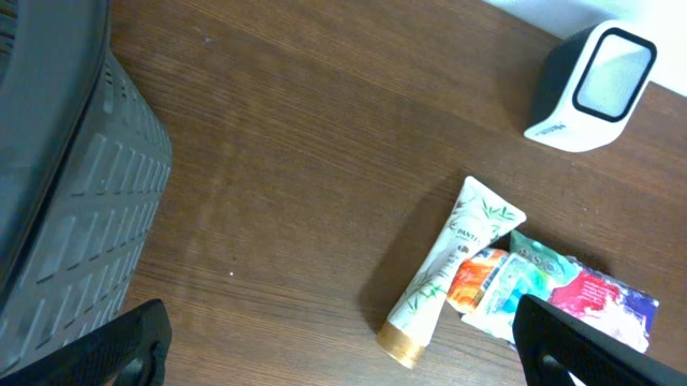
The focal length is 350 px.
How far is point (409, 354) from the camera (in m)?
0.356
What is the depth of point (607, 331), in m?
0.376
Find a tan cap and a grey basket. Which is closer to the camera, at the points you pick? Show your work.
Tan cap: at (406, 352), depth ≈ 35.6 cm
Grey basket: at (68, 291), depth ≈ 16.5 cm
Comparison: 16.5 < 35.6
Closer to the camera: grey basket
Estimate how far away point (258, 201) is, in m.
0.369
